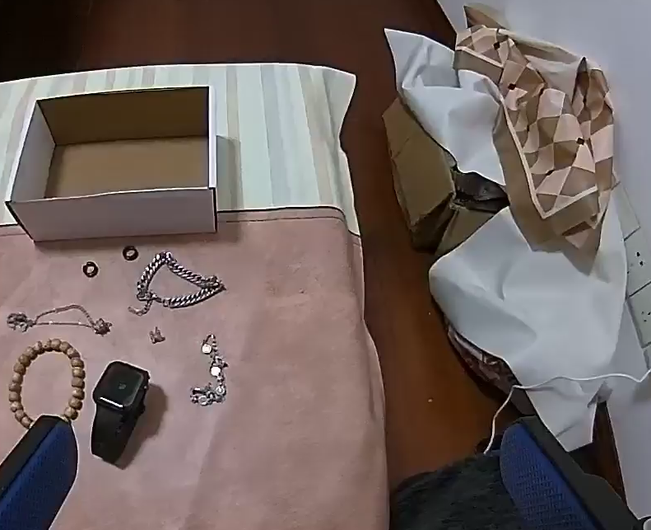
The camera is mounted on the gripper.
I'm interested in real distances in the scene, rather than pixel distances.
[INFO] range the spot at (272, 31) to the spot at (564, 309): 100.6 cm.
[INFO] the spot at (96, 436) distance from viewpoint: 33.2 cm.
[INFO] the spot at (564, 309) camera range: 77.2 cm.
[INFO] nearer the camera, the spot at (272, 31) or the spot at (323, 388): The spot at (323, 388).
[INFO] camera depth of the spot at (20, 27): 116.3 cm.
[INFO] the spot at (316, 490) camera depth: 37.2 cm.
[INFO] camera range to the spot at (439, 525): 32.3 cm.
